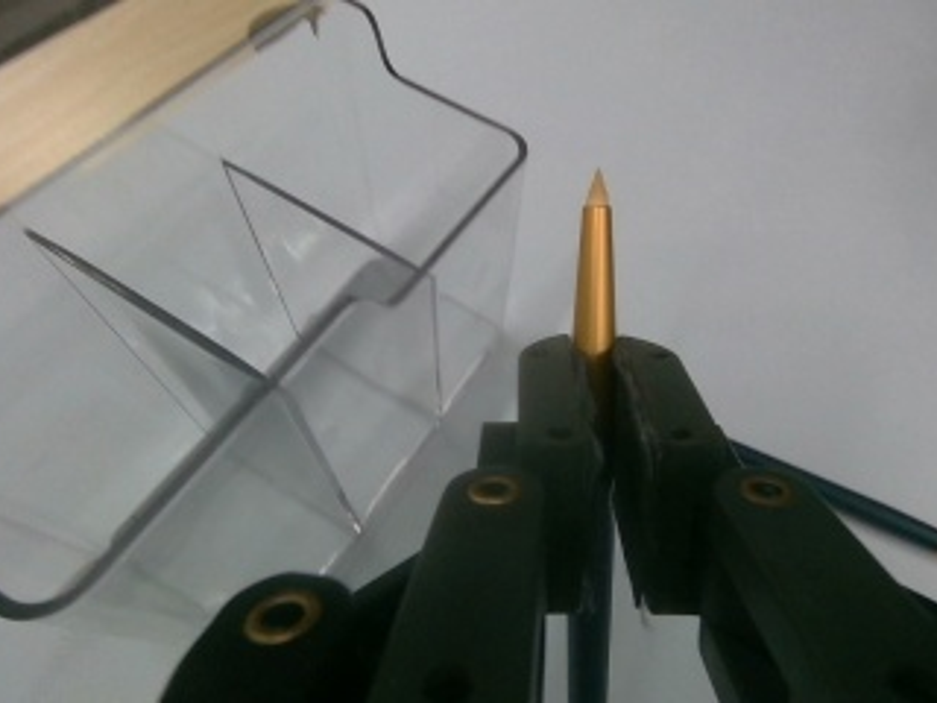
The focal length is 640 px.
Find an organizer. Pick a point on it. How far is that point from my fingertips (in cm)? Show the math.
Where the fingertips would meet: at (587, 393), depth ≈ 11.4 cm
Organizer: at (256, 238), depth ≈ 15.7 cm
Ahead = object depth − fingertip depth = 15.7 − 11.4 = 4.3 cm
Right of the fingertips ≈ -7.8 cm
Down from the fingertips ≈ -3.6 cm
Distance = √(ahead² + right² + down²) = √(4.3² + (-7.8)² + (-3.6)²) = 9.6 cm
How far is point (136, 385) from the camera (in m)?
0.199
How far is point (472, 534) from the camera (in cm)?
6.1
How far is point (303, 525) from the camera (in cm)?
14.1
